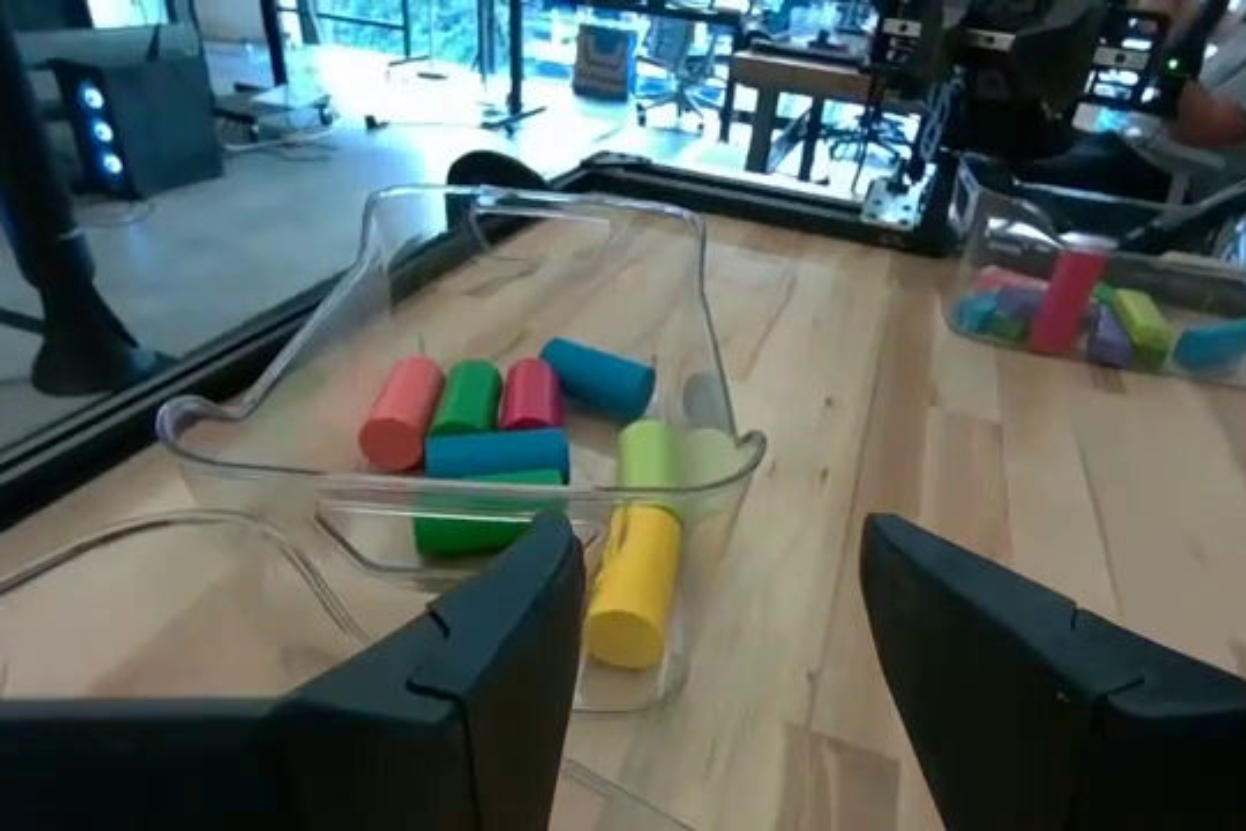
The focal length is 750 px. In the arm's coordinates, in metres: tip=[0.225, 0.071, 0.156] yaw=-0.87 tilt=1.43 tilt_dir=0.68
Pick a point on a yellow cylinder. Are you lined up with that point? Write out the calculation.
Yellow cylinder: pixel (628, 612)
Going straight down, the gripper lands: below the image
Gap right in the image ≈ -0.008 m
Gap up in the image ≈ 0.114 m
Image right, in the arm's axes = (cos(yaw), sin(yaw)) = (cos(-0.87), sin(-0.87)) = (0.645, -0.764)
Image up, in the arm's axes = (-sin(yaw), cos(yaw)) = (0.764, 0.645)
Move = gap right × image right + gap up × image up = -0.008 × (0.645, -0.764) + 0.114 × (0.764, 0.645) = (0.082, 0.080) m
Target = tip + move = (0.225, 0.071) + (0.082, 0.080) = (0.307, 0.151) m
Distance to move = √(0.082² + 0.080²) = 0.115 m
Lined up (within 0.02 m)? 0.115 ≥ 0.02, so no
